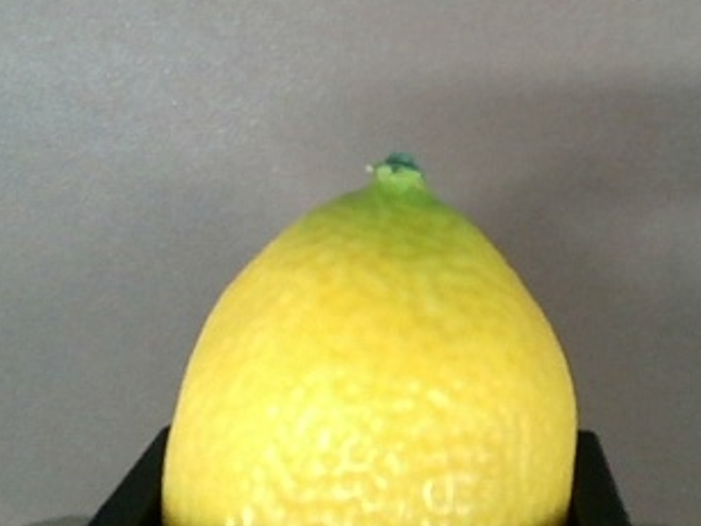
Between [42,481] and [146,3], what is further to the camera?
[42,481]

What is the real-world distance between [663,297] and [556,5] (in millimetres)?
77

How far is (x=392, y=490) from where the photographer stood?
111 millimetres

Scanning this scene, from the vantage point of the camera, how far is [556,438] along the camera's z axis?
126 millimetres

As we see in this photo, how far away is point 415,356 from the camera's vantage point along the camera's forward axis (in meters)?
0.12

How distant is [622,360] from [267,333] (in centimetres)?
12.6

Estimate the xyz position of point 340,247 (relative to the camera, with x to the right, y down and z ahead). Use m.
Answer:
(-0.001, -0.003, 0.129)

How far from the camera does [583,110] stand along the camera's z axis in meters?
0.21

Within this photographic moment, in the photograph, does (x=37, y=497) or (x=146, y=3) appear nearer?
(x=146, y=3)

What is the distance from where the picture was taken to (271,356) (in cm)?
12.0

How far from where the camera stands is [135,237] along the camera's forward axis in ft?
0.73

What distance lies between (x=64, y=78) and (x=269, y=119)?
5.1cm

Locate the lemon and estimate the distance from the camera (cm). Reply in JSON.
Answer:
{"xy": [374, 404], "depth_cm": 11.3}

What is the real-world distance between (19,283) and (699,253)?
16.9 cm

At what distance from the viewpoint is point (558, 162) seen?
21.2 cm

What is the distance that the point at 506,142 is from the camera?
0.21 meters

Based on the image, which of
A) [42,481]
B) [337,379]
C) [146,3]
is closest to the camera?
[337,379]

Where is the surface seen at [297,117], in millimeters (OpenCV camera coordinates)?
(-13, -36, 215)
